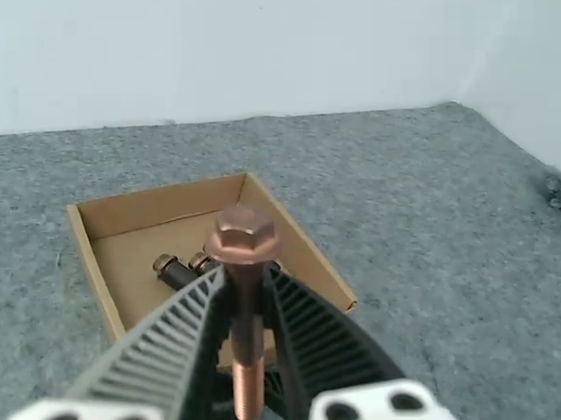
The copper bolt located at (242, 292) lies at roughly 121mm from the camera.
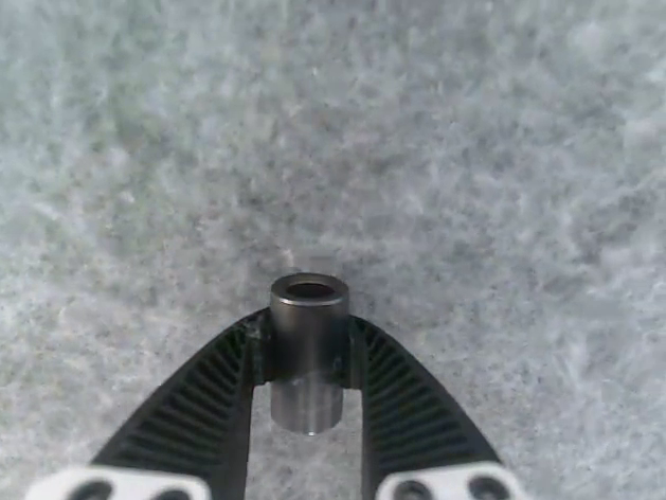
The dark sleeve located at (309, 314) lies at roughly 107mm from the camera.
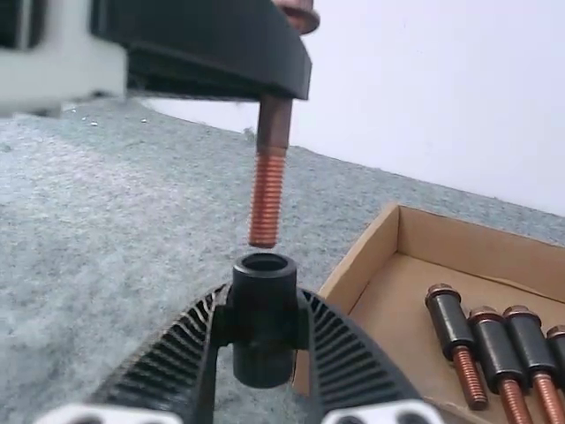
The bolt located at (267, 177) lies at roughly 112mm from the camera.
